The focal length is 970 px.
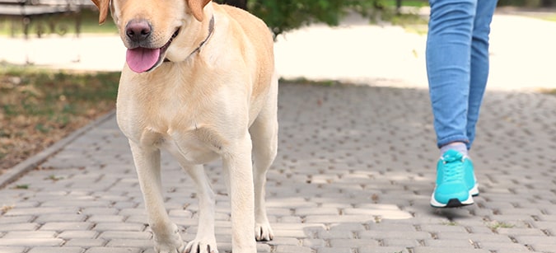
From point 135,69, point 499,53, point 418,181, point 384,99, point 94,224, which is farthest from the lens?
point 499,53

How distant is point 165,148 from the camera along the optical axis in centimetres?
372

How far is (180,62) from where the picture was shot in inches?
138

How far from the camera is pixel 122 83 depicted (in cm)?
363

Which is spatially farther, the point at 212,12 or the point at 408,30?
the point at 408,30

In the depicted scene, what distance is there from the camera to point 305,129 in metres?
8.17

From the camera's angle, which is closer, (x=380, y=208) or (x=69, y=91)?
(x=380, y=208)

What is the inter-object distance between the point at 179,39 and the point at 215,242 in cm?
116

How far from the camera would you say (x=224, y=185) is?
5.88 m

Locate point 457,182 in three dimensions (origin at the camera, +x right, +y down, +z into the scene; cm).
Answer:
(90, 28, 481)

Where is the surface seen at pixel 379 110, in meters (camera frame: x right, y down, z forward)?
(1.00, -0.15, 9.53)

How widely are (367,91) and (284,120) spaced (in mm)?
2687

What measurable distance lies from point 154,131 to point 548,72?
1114 cm

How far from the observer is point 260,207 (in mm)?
4458

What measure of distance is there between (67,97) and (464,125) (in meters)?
6.07

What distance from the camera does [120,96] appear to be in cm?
364

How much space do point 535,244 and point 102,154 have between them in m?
3.52

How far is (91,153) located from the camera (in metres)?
7.00

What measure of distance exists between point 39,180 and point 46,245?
1685 mm

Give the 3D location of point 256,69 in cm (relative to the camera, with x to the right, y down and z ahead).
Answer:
(-8, -22, 384)

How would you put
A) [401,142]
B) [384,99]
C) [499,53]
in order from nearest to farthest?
[401,142], [384,99], [499,53]

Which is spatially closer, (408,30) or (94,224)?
(94,224)

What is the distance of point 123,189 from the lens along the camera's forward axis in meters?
5.72
